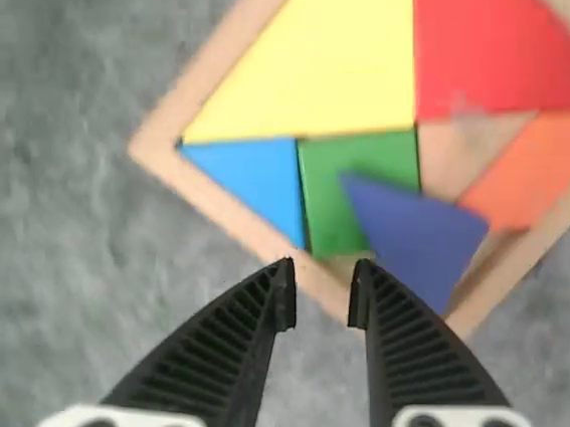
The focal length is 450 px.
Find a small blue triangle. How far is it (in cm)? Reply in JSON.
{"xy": [252, 172], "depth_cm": 13.6}
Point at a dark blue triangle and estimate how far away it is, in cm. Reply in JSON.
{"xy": [417, 237], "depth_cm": 14.1}
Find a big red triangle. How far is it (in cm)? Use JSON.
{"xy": [493, 42], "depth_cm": 13.4}
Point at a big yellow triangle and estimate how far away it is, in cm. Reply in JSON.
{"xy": [322, 61], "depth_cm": 13.1}
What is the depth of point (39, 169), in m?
0.141
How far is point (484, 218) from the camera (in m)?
0.143
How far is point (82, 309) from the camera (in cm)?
15.1
